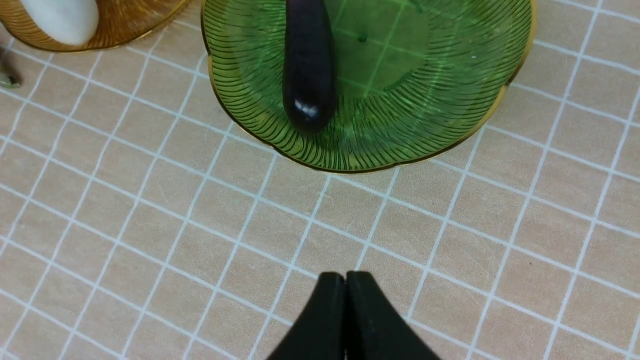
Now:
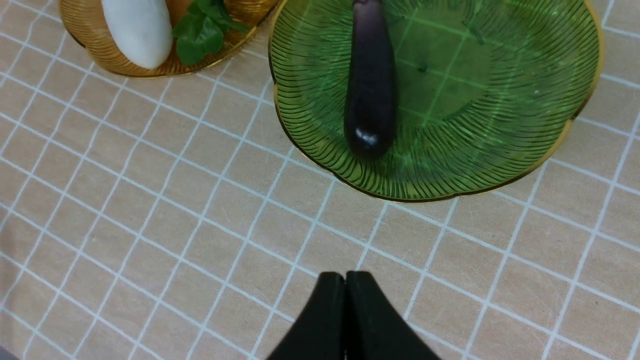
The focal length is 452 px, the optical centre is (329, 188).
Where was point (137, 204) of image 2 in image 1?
[68, 187]
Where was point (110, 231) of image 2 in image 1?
[40, 217]
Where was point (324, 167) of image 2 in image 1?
[264, 141]
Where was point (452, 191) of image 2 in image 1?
[392, 160]
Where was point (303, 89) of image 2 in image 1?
[241, 61]
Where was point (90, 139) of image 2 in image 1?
[13, 120]
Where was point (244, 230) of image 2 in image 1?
[184, 209]
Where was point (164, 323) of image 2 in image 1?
[102, 308]
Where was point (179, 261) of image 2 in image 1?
[115, 244]
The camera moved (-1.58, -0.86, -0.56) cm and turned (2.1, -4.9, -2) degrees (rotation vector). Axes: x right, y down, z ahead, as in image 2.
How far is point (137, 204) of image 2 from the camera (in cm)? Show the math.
Match in image 1: (68, 187)
Lens distortion: small
Without the rotation = (68, 187) rotated by (-2.1, 4.9, 2) degrees = (117, 195)
Disparity in x = 117 − 137 = -20 px
Pixels from centre = 117 − 329 = -212 px
Depth = (focal length × move right − pixels from centre × move ahead) / disparity = (452 × (-1.58) − (-212) × (-0.56)) / (-20) = (-714.16 − 118.72) / (-20) = -832.88 / (-20) = 41.6 cm
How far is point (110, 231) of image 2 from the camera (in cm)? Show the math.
Match in image 1: (40, 217)
Lens distortion: small
Without the rotation = (40, 217) rotated by (-2.1, 4.9, 2) degrees = (90, 223)
Disparity in x = 90 − 110 = -20 px
Pixels from centre = 90 − 329 = -239 px
Depth = (focal length × move right − pixels from centre × move ahead) / disparity = (452 × (-1.58) − (-239) × (-0.56)) / (-20) = (-714.16 − 133.84) / (-20) = -848 / (-20) = 42.4 cm
